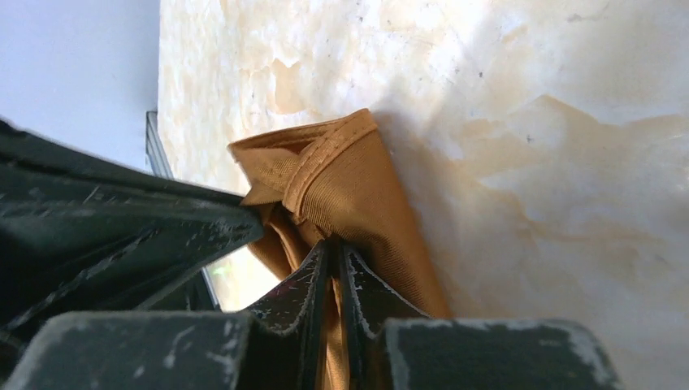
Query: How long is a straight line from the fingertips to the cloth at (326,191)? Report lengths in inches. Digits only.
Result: 1.5
